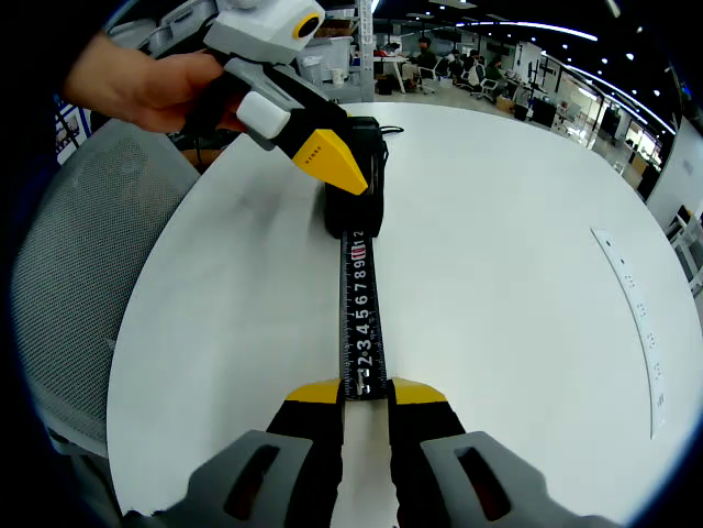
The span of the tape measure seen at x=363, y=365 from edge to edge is 2.3 cm.
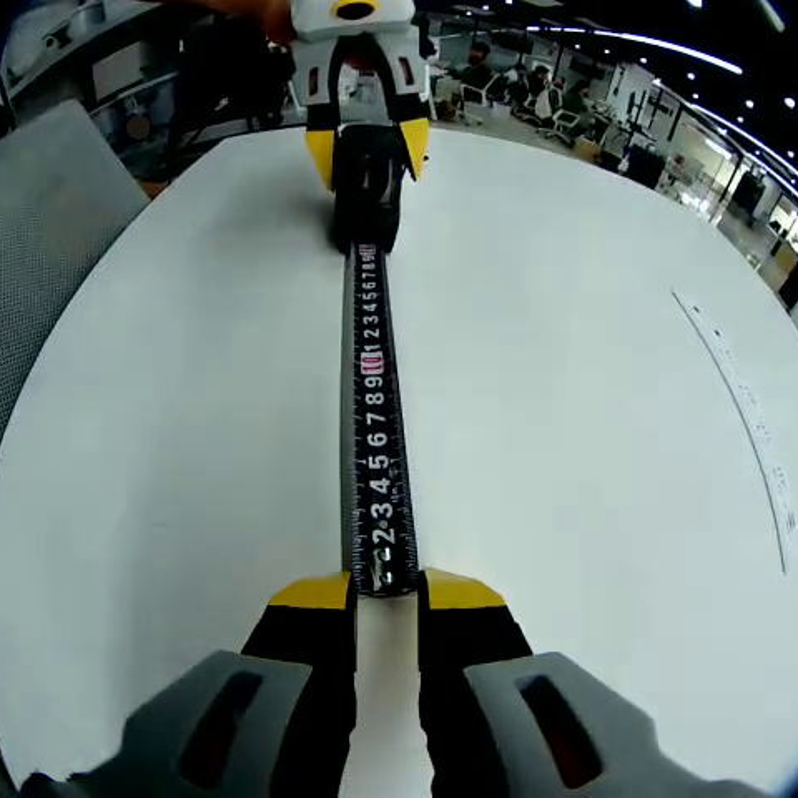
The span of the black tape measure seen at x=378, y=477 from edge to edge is 2.4 cm.
